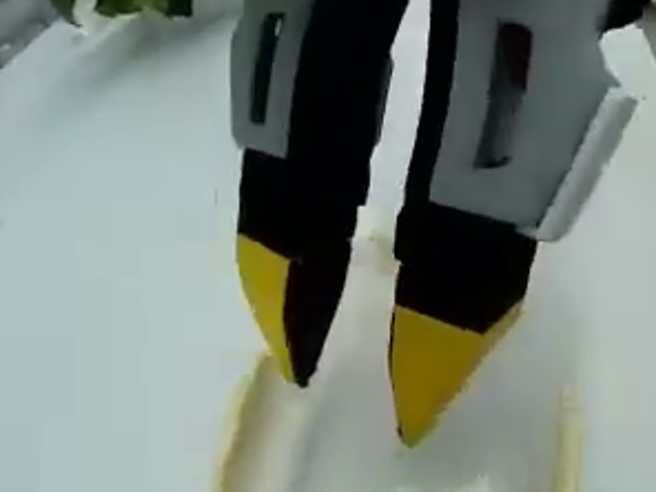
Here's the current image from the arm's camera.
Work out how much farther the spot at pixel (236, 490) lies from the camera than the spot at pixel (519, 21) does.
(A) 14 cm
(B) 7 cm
(A)
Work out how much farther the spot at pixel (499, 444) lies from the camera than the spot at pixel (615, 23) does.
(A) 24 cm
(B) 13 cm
(B)
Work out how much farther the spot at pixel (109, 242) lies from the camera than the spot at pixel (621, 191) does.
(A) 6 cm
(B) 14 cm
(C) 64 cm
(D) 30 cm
(A)
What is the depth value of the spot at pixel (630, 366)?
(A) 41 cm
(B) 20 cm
(B)
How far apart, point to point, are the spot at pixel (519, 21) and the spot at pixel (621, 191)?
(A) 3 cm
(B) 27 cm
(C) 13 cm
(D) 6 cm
(B)
